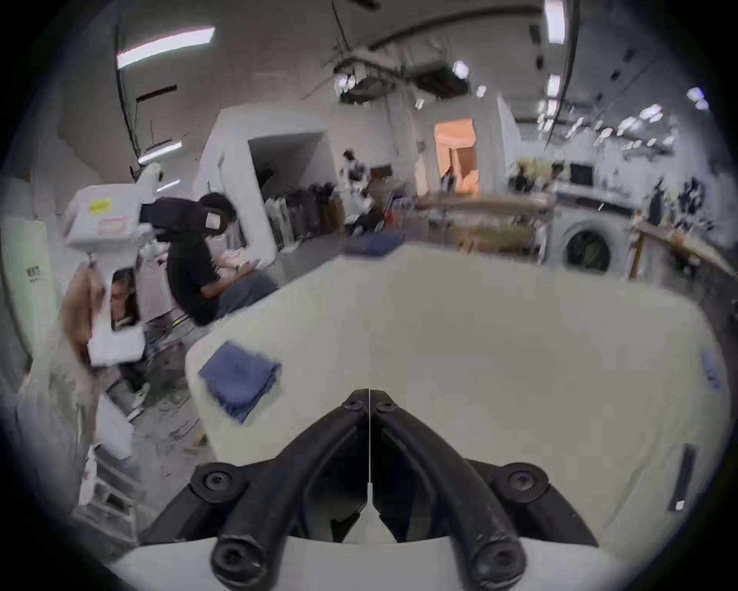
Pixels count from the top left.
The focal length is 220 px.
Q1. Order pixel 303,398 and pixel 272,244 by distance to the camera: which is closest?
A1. Pixel 303,398

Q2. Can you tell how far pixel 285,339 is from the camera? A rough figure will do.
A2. Roughly 64 centimetres

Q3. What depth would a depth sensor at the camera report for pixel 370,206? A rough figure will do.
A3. Roughly 380 centimetres

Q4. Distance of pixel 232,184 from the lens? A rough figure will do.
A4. Roughly 320 centimetres

